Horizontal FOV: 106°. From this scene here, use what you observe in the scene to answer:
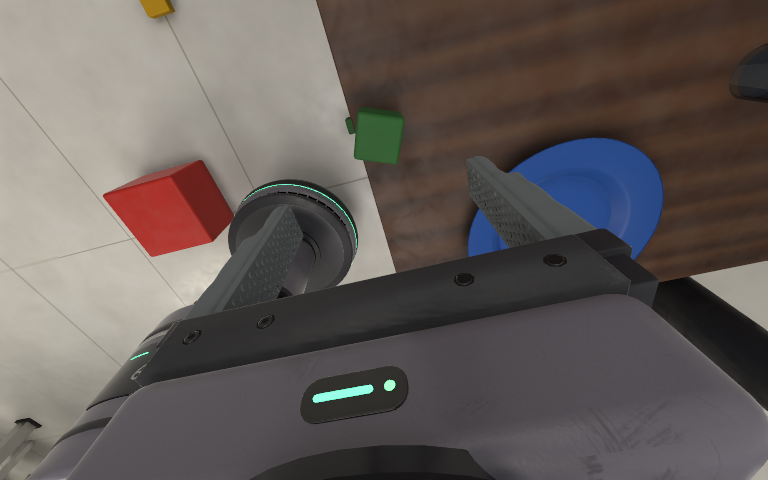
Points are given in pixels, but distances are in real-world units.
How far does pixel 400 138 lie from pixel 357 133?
0.046 meters

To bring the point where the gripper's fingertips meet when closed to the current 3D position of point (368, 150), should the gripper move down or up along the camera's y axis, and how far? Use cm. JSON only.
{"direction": "up", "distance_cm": 7.2}

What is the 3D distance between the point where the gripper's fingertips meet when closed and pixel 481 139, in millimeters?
238

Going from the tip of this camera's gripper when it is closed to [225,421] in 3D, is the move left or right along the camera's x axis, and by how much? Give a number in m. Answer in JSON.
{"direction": "left", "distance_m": 0.026}

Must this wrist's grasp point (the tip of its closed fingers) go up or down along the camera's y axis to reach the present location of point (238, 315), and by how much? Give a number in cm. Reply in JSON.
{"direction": "down", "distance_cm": 4.6}

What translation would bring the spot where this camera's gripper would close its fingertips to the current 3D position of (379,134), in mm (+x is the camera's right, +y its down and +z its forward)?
(-2, -86, 124)

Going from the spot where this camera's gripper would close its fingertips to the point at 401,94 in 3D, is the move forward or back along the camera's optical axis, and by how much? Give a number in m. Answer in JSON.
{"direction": "forward", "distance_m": 0.150}

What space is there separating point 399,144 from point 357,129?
4.7 centimetres

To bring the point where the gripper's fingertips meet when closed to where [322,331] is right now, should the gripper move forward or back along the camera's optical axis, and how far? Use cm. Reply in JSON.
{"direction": "back", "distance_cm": 11.8}

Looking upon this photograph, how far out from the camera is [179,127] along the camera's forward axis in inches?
39.94

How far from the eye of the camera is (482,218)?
391mm

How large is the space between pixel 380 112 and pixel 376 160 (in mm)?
50

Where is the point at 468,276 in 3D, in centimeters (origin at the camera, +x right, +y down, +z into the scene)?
(2.0, 0.9, 6.9)

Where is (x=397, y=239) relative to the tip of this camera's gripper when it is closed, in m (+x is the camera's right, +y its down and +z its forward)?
(0.023, 0.025, 0.247)

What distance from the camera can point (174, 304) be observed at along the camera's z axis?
141.9 centimetres

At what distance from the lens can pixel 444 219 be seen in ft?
1.367

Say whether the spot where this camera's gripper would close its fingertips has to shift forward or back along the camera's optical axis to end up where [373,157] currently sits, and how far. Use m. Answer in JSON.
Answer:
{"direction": "forward", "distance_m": 0.136}

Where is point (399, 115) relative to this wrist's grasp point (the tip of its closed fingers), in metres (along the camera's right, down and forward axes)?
(0.019, -0.108, 0.128)

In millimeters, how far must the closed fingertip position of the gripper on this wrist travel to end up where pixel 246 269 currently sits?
90

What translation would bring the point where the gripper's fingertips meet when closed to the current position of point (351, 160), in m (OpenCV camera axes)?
(-0.119, -0.272, 0.904)
